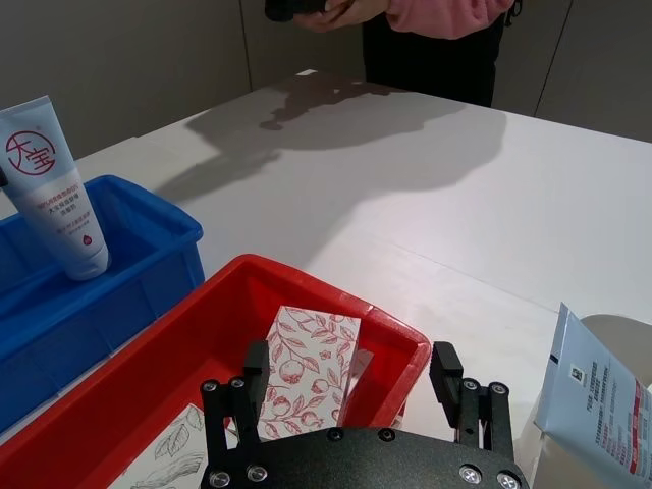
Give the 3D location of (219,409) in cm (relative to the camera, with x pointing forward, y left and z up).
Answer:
(14.3, 3.9, -5.9)

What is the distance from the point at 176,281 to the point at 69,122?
1.108 m

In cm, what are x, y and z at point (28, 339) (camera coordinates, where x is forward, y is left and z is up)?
(28.1, 21.3, -6.6)

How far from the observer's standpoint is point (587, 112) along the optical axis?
192.2 cm

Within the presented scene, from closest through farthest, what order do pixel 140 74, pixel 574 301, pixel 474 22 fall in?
pixel 574 301, pixel 474 22, pixel 140 74

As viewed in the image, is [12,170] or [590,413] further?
[12,170]

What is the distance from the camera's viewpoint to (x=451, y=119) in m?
0.718

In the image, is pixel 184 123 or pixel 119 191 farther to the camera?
pixel 184 123

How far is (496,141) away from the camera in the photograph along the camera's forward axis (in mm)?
658

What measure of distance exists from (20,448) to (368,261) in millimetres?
337

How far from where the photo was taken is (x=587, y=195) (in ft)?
1.778

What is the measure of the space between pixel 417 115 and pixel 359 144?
0.149 meters

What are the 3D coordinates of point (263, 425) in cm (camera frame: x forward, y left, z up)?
(23.2, 3.8, -10.5)

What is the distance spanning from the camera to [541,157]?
0.615 metres

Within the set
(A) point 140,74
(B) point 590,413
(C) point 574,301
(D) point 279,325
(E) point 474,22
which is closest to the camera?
(B) point 590,413

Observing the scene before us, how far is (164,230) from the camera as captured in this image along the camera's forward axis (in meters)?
0.409

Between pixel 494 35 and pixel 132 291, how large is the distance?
0.826 meters

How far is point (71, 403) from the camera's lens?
25.1cm

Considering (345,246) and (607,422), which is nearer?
(607,422)

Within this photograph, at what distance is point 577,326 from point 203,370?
0.279 m

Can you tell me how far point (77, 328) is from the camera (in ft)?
1.019

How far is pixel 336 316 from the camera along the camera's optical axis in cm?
29.5

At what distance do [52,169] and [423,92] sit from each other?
76.0 cm
